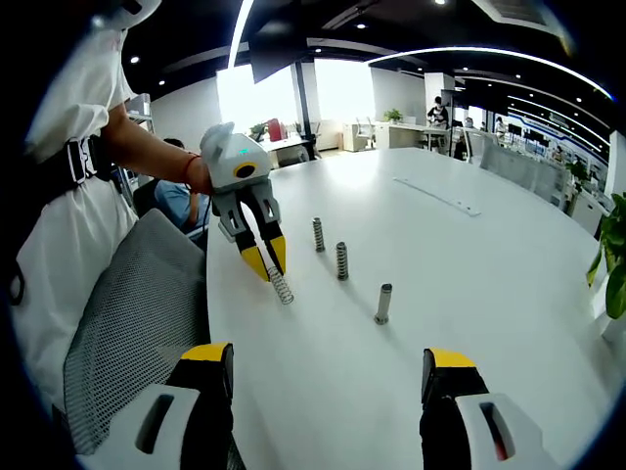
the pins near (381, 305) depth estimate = 21.1 cm
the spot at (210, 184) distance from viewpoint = 24.0 cm
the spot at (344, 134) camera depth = 437.1 cm
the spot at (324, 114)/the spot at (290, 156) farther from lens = the spot at (324, 114)
